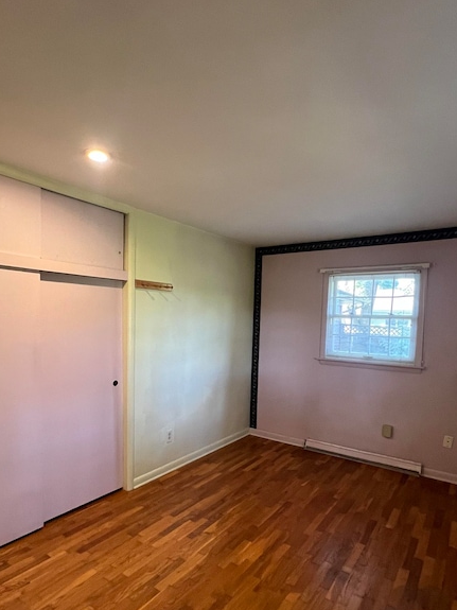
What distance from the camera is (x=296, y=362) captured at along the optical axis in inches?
173

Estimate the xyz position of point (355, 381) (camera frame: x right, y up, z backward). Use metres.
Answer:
(1.39, -0.86, -3.98)

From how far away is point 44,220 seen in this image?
2.51m

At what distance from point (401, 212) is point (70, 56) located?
8.82 feet

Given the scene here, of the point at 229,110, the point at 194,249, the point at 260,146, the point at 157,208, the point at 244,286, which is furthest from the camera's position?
the point at 244,286

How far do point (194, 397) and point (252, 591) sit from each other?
80.6 inches

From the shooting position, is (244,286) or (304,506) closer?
(304,506)

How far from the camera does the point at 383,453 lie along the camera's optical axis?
376 centimetres

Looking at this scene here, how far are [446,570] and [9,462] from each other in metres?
2.84

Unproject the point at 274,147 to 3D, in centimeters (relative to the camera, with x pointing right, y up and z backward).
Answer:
(24, 81, -204)

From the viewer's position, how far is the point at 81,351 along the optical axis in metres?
2.70

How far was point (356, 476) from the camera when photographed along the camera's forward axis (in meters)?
3.45

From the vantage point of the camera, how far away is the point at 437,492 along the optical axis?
3172 millimetres

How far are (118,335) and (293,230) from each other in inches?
80.7

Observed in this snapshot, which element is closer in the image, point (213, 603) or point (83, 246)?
point (213, 603)

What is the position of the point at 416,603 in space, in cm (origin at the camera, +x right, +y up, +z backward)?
(103, -163, -185)

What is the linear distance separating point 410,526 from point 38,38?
3.47m

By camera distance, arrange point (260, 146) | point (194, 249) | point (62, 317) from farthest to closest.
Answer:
point (194, 249) > point (62, 317) > point (260, 146)

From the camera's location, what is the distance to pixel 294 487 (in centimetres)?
317

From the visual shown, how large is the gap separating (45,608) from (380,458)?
328 centimetres

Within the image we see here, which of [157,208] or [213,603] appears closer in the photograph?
[213,603]

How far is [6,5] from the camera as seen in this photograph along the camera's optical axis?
1150 mm

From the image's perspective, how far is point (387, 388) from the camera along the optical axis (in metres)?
3.80
